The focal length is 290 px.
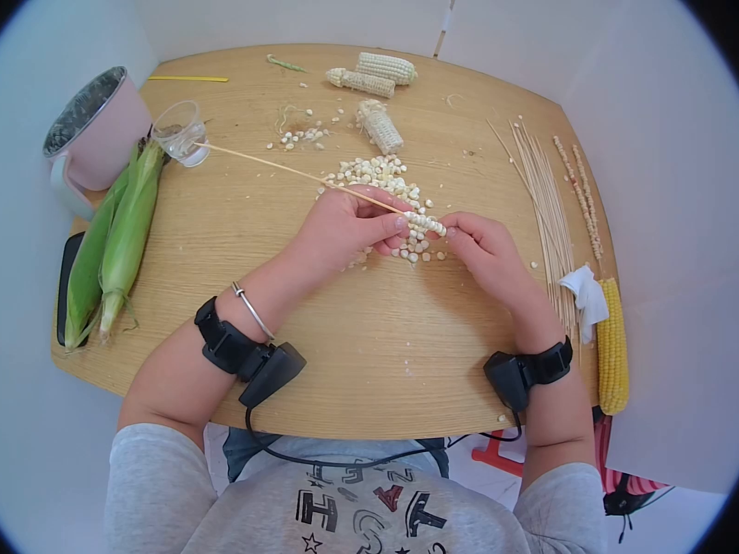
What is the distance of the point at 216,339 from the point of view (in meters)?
0.202

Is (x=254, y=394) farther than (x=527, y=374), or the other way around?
(x=527, y=374)

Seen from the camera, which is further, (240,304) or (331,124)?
(331,124)

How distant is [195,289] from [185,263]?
3.6cm

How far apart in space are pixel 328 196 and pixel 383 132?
0.155 metres

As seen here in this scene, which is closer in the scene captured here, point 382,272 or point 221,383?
point 221,383

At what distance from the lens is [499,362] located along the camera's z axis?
0.869ft

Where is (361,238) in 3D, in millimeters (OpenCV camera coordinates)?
(-6, -32, 231)

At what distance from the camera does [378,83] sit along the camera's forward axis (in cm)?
35.3

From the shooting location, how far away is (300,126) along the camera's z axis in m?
0.343

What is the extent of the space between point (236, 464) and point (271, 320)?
1.013 feet

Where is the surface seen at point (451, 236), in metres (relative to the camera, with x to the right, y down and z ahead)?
(0.080, -0.039, 0.268)

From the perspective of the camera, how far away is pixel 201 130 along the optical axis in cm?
29.0

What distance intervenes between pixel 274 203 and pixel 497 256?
24.6cm

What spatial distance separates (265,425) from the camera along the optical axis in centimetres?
25.0

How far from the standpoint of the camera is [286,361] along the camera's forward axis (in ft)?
0.771

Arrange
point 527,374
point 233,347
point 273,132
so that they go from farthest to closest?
1. point 273,132
2. point 527,374
3. point 233,347

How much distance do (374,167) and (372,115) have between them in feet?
0.248

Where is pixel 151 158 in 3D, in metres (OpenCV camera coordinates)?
(-0.285, -0.160, 0.270)

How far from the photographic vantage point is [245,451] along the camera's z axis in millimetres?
344

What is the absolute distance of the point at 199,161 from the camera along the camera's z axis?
1.022 ft

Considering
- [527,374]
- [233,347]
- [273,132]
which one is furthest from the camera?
[273,132]

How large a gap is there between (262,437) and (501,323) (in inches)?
14.46
